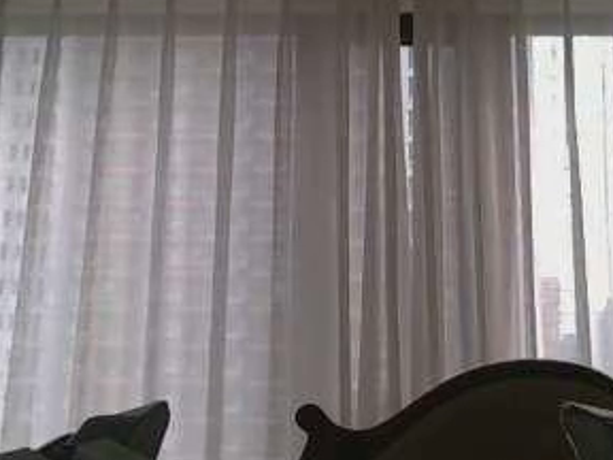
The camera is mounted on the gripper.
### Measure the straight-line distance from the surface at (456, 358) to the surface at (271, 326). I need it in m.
0.56

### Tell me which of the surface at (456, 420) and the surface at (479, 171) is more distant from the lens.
surface at (479, 171)

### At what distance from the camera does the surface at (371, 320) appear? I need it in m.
2.49

